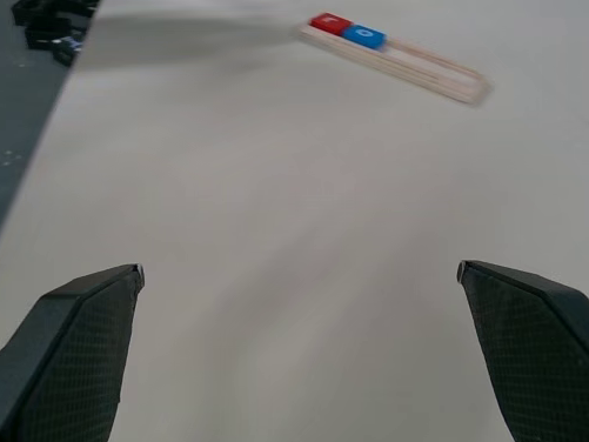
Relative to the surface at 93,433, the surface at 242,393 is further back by 3.2 inches.
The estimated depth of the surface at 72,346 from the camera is 2.6 inches.
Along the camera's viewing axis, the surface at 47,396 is 2.3 inches out.
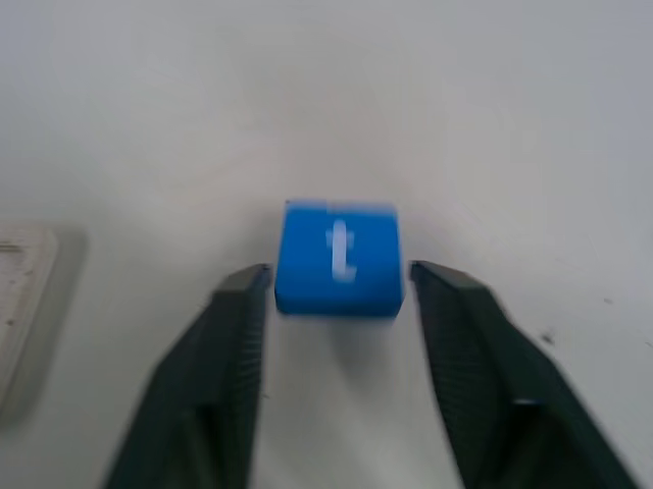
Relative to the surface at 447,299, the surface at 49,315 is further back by 1.3 inches.
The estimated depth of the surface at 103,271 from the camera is 4.8 inches.
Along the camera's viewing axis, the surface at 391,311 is 3.8 inches out.
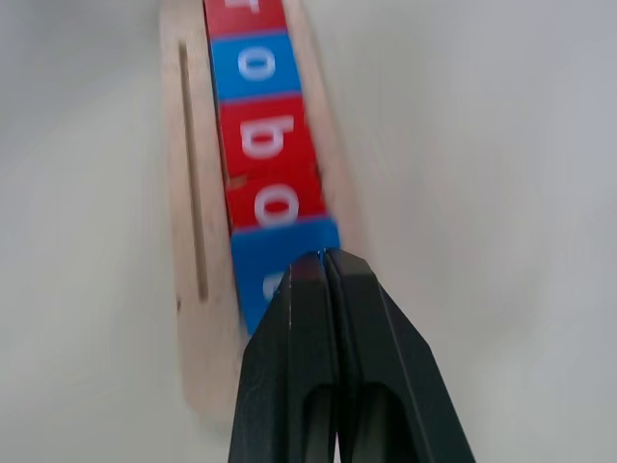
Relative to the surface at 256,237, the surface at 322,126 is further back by 1.1 inches.
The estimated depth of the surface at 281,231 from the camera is 4.7 inches.
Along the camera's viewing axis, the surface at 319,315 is 2.6 inches out.
